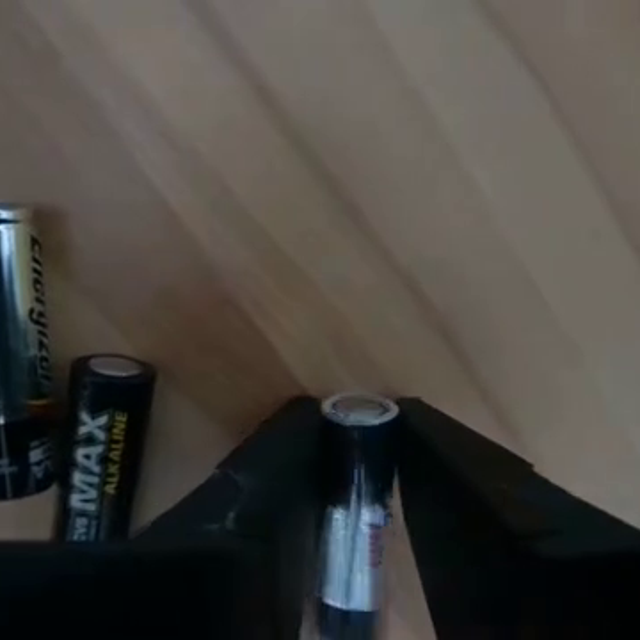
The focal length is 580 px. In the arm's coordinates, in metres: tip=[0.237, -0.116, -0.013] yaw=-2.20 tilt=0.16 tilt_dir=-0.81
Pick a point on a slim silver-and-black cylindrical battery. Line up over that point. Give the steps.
Slim silver-and-black cylindrical battery: at (356, 518)
Going straight down, the gripper lands at: (354, 422)
Error right in the image ≈ -0.001 m
Error up in the image ≈ -0.012 m
Image right, in the arm's axes = (cos(yaw), sin(yaw)) = (cos(-2.20), sin(-2.20)) = (-0.589, -0.808)
Image up, in the arm's axes = (-sin(yaw), cos(yaw)) = (0.808, -0.589)
Move = error right × image right + error up × image up = -0.001 × (-0.589, -0.808) + (-0.012) × (0.808, -0.589) = (-0.009, 0.008) m
New position = tip + move = (0.237, -0.116) + (-0.009, 0.008) = (0.228, -0.108) m
Distance to move = √((-0.009)² + 0.008²) = 0.012 m
Lined up before moving (within 0.02 m)? 0.012 < 0.02, so yes
